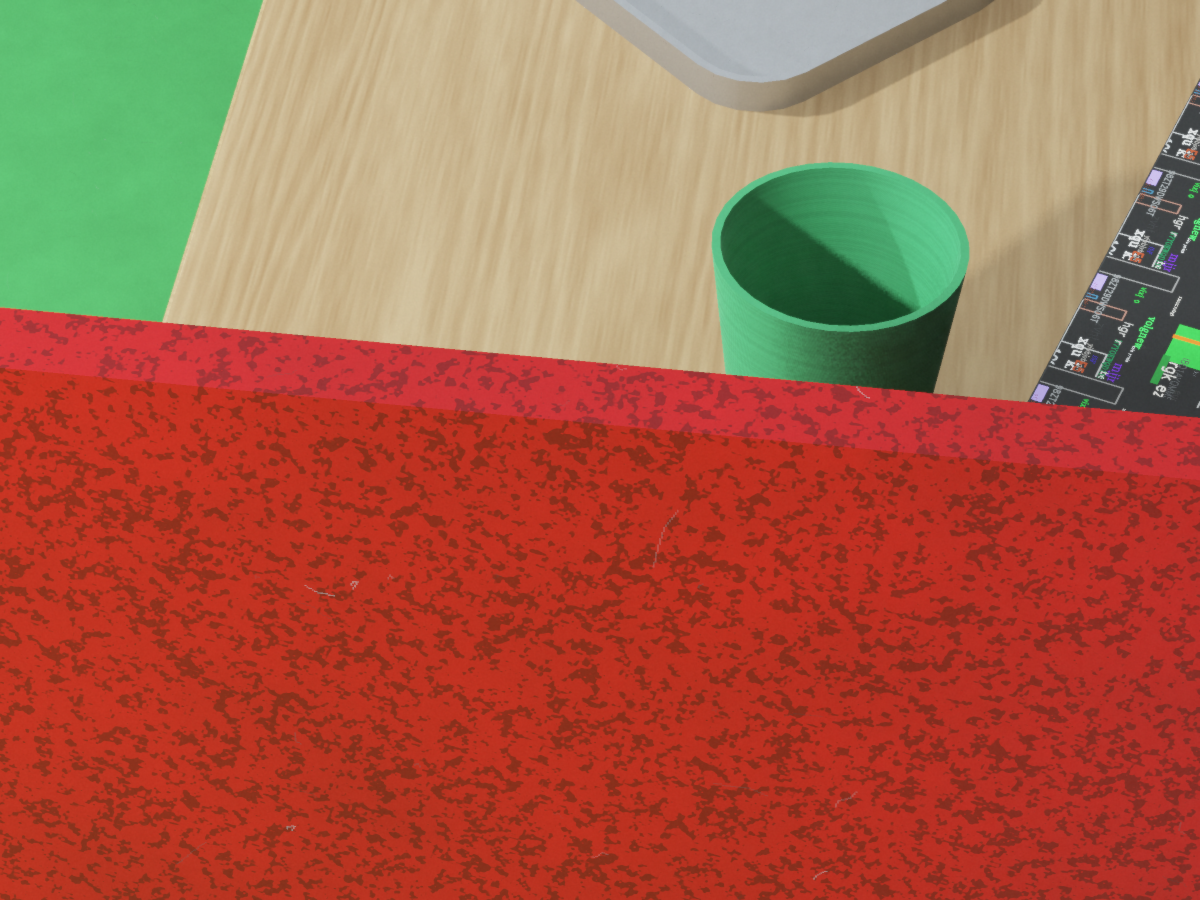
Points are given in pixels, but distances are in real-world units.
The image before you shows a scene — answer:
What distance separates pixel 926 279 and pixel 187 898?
0.426 m

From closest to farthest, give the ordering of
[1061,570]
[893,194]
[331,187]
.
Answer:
[1061,570] → [893,194] → [331,187]

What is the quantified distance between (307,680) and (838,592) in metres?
0.136

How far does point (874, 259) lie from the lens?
1.269 meters

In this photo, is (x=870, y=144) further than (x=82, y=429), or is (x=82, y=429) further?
(x=870, y=144)

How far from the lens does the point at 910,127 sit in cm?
144.5

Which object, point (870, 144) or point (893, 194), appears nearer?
point (893, 194)

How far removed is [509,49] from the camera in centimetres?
147.8

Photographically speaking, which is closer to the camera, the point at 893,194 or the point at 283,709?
the point at 283,709

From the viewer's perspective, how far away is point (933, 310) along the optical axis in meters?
1.197

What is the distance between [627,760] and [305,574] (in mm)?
95

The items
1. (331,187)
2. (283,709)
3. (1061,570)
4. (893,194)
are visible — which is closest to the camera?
(1061,570)

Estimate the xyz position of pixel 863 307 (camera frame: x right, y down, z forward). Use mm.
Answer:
(94, -51, 1282)

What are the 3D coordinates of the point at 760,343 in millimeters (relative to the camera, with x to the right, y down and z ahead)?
(54, -36, 1209)

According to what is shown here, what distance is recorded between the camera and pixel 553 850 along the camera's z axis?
90.5 centimetres

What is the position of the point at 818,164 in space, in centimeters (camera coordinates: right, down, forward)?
(7.6, -10.0, 125.0)

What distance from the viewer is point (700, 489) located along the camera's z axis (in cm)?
81.0

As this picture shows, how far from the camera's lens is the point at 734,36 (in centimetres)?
148.1

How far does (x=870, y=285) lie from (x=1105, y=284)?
16.6cm

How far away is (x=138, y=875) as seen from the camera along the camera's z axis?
3.063 ft

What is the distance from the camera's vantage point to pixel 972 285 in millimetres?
1376

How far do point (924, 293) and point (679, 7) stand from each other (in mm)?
283

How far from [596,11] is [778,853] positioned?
663mm
